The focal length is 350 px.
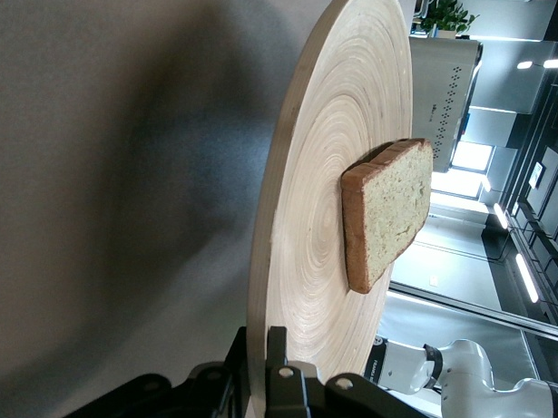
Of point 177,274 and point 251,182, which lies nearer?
point 177,274

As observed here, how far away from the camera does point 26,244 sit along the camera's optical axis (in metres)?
0.111

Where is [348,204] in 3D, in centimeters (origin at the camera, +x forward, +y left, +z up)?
(23.2, -4.6, 0.3)

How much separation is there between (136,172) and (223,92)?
0.076 metres

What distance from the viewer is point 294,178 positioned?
172 mm

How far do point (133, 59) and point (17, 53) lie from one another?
43 millimetres

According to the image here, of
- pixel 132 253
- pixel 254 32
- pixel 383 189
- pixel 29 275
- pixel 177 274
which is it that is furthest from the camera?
pixel 383 189

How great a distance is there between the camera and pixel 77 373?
14.1 cm

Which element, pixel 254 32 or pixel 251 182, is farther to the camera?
pixel 251 182

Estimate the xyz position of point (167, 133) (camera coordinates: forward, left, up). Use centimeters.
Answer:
(16.1, 5.1, 3.4)

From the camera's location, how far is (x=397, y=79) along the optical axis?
9.78 inches

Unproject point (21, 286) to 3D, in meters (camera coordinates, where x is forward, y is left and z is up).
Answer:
(0.112, 0.082, -0.025)

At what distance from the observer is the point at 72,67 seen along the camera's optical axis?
4.42 inches

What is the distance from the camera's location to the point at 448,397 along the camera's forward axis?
76.5 centimetres

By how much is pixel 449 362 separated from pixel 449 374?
0.028 meters

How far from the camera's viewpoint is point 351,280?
26.0 cm

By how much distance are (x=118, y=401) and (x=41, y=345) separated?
1.66 inches

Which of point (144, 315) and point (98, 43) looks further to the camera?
point (144, 315)

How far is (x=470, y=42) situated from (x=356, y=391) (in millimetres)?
691

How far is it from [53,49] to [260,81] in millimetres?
149

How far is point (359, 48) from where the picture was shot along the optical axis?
0.188 m

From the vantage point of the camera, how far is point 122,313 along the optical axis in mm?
159

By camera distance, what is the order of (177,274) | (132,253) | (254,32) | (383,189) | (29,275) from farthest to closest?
(383,189) > (254,32) > (177,274) > (132,253) > (29,275)
